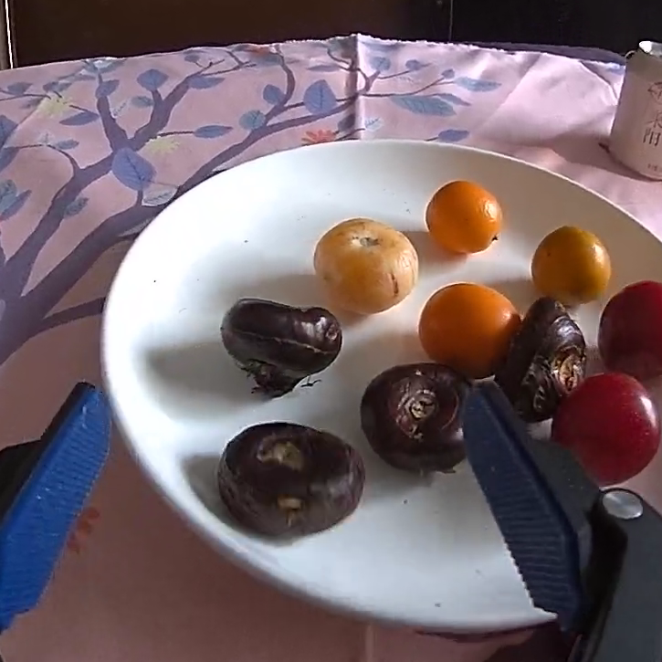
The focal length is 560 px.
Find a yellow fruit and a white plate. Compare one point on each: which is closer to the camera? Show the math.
Yellow fruit: at (365, 262), depth ≈ 22.0 cm
White plate: at (421, 555), depth ≈ 15.0 cm
Comparison: 15.0 < 22.0
Answer: white plate
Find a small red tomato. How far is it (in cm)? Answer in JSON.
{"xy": [645, 332], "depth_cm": 18.5}
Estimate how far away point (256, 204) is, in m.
0.280
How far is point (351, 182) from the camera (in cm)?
30.0
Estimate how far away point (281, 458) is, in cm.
15.4
